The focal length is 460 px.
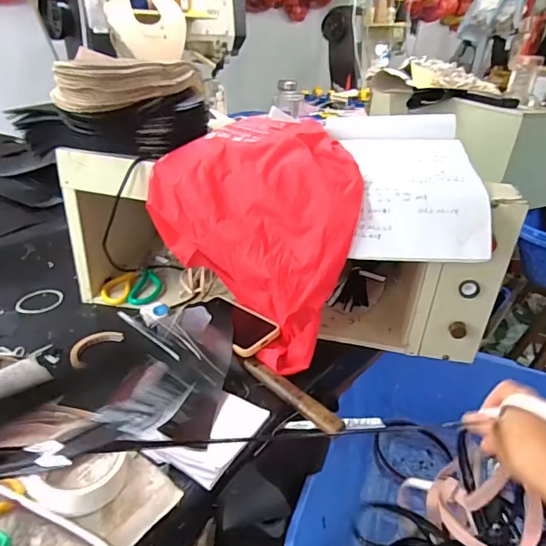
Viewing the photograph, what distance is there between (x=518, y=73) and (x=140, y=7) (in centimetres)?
108.5

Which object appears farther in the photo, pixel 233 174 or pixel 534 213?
pixel 534 213

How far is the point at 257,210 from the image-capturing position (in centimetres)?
63.9

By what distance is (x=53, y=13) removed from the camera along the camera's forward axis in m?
1.123

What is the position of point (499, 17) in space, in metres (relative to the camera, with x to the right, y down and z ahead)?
(1.144, -1.289, 2.315)

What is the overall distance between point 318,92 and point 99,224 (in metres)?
1.475

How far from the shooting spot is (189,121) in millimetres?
713

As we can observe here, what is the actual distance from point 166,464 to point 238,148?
42.6 centimetres

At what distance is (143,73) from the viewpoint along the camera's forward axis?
65.1cm

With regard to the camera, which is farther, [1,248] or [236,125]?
[1,248]

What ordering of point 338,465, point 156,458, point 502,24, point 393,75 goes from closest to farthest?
point 156,458
point 338,465
point 393,75
point 502,24

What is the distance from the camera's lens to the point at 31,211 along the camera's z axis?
3.046 ft

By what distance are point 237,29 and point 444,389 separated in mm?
1244

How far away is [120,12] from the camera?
108.5cm

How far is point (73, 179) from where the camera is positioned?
28.15 inches

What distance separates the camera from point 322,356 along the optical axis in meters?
0.711

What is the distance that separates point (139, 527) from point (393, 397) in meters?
0.624

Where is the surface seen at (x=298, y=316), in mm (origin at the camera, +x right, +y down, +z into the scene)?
(37, 62, 664)

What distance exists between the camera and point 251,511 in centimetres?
53.8

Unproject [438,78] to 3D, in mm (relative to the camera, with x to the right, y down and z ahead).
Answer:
(501, -590, 1391)

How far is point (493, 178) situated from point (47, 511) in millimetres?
1276

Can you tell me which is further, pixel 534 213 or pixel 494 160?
pixel 534 213

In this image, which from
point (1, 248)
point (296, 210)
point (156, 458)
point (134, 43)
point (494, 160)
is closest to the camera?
point (156, 458)
